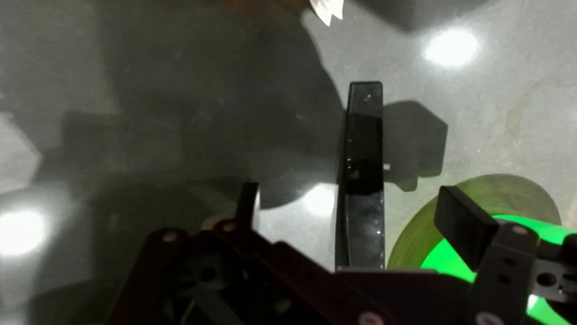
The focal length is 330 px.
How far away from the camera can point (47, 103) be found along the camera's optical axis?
142 mm

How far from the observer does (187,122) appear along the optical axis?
0.154 meters

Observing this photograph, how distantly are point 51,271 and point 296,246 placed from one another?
12.4 centimetres

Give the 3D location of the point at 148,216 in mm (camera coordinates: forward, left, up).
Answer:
(164, 69, -27)

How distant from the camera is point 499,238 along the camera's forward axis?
110 millimetres

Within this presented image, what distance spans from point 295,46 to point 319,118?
36 millimetres

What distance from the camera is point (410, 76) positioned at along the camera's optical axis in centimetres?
16.7

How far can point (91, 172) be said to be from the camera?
15.3cm

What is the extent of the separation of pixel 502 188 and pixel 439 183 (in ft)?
0.139

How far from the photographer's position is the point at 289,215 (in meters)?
0.178

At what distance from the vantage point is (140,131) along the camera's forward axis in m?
0.151

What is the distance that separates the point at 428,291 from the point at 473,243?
0.181 ft

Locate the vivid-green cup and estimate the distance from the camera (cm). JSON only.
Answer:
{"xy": [446, 259], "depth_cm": 18.2}

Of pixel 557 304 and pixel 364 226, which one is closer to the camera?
pixel 557 304

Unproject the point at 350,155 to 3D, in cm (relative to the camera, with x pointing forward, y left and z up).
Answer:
(17.1, -3.2, 0.4)

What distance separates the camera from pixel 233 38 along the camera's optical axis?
147mm

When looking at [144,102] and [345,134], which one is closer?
[144,102]
